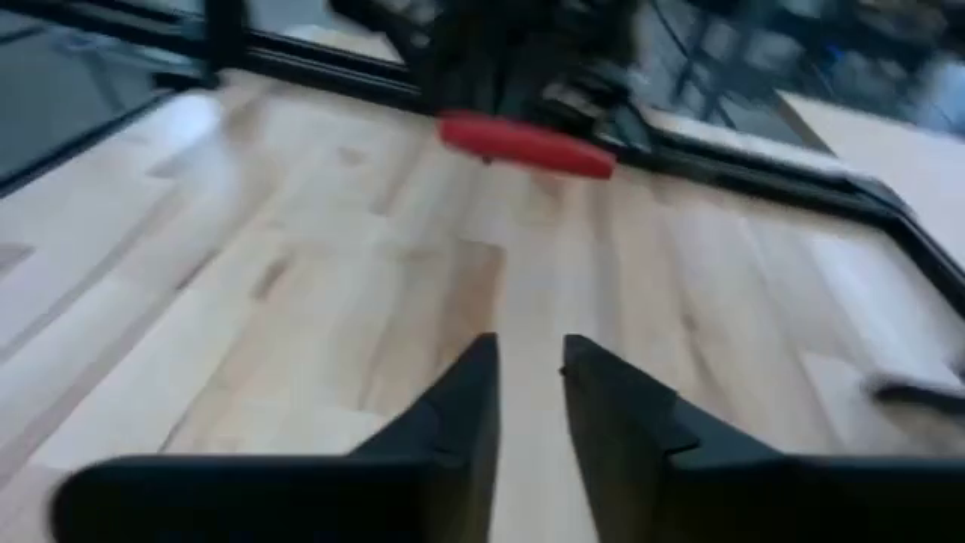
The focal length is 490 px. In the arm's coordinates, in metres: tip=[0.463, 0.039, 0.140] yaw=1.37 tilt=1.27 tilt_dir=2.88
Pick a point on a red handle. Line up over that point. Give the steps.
Red handle: pixel (490, 136)
Spot straight below the gripper: below the picture
Offset right in the picture ≈ -0.010 m
Offset up in the picture ≈ 0.109 m
Picture right, in the arm's axes = (cos(yaw), sin(yaw)) = (cos(1.37), sin(1.37)) = (0.199, 0.980)
Picture up, in the arm's axes = (-sin(yaw), cos(yaw)) = (-0.980, 0.199)
Move = offset right × picture right + offset up × picture up = -0.010 × (0.199, 0.980) + 0.109 × (-0.980, 0.199) = (-0.109, 0.012) m
New position = tip + move = (0.463, 0.039) + (-0.109, 0.012) = (0.354, 0.051) m
Length of the move = √((-0.109)² + 0.012²) = 0.110 m
Lined up already (within 0.02 m)? 0.110 ≥ 0.02, so no
